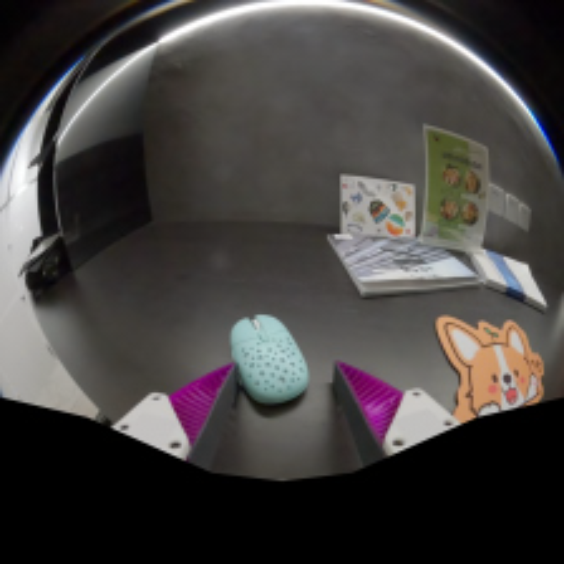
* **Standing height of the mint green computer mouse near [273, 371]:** 1.9 inches.
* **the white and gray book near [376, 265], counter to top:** 0.8 inches.
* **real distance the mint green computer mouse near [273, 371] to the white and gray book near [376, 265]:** 11.1 inches.
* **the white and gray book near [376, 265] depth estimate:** 14.1 inches.
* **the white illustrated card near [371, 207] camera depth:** 19.3 inches.
